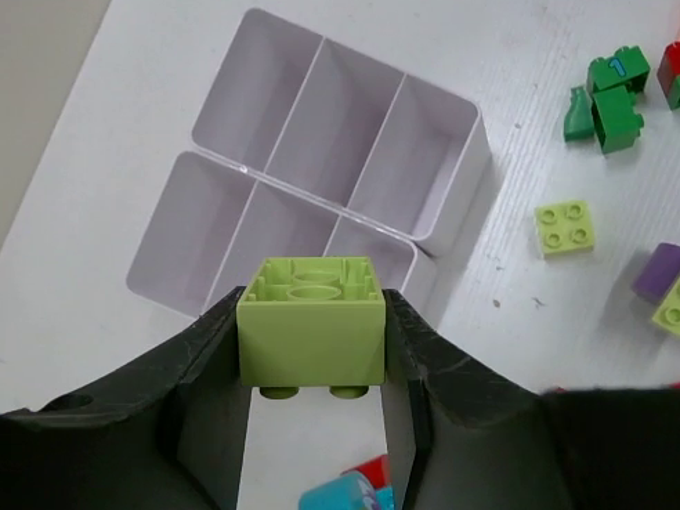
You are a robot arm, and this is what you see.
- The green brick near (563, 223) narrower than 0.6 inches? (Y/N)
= N
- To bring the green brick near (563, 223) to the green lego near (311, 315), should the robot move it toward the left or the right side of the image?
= left
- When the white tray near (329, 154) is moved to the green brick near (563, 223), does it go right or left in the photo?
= right
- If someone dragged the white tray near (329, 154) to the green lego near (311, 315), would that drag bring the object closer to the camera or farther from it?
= closer
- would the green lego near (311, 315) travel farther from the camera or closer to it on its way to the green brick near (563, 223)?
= farther
